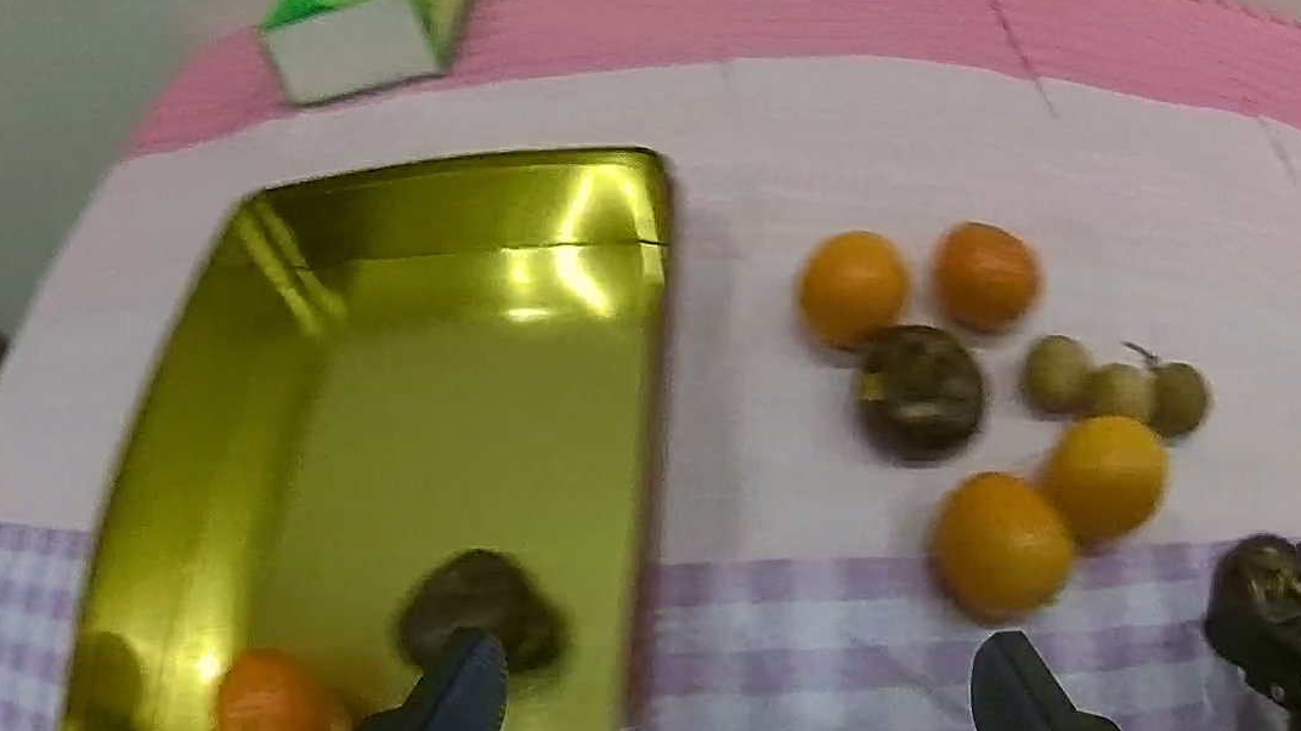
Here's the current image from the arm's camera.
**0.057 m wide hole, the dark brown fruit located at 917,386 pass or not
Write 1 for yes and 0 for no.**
1

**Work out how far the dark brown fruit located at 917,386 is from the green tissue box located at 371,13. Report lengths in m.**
Best guess: 0.318 m.

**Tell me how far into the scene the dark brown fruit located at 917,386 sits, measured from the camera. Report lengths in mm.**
213 mm or so.

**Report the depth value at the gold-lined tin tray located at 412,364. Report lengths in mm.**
The gold-lined tin tray located at 412,364 sits about 248 mm away.

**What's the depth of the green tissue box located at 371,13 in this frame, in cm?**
Estimated at 29.7 cm.

